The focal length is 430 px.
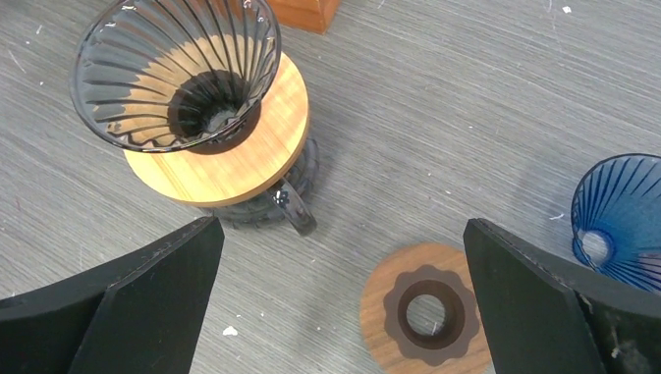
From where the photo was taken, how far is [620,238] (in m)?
0.308

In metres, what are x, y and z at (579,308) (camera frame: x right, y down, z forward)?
(0.046, 0.022, 0.076)

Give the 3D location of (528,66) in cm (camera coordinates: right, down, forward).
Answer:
(18.3, -11.1, 38.0)

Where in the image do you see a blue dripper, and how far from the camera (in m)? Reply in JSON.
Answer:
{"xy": [650, 225], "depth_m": 0.285}

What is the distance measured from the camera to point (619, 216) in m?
0.299

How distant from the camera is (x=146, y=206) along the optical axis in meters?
0.369

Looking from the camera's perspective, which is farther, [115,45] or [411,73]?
[411,73]

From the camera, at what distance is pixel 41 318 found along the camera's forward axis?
0.067m

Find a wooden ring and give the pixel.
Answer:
[378, 320]

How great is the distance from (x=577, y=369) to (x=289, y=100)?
8.73 inches

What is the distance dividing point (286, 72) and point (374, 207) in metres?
0.136

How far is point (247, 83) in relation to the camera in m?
0.260

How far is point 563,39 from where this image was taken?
0.386 metres

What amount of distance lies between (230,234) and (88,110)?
0.543ft

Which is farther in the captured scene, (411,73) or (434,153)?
(411,73)

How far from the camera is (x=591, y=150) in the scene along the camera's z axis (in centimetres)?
34.9

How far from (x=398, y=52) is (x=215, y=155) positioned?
0.720ft

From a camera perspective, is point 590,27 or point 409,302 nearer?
point 409,302

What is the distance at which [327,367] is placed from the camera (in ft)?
1.036
